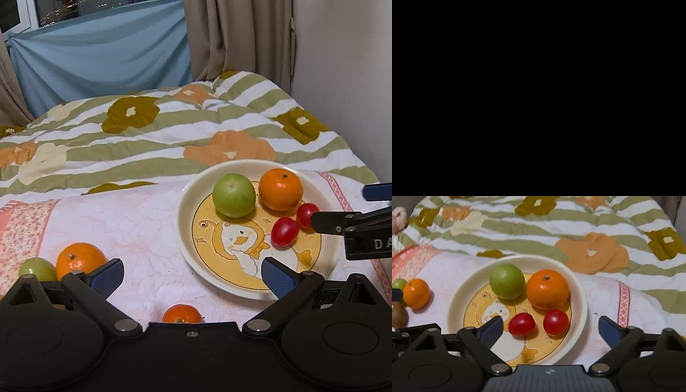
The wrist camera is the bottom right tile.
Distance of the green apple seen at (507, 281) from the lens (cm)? 23.3 cm
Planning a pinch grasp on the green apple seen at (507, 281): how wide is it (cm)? 5.3 cm
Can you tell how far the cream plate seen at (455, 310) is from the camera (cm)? 22.5 cm
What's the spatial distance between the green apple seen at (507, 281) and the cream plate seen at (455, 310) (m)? 0.094 m
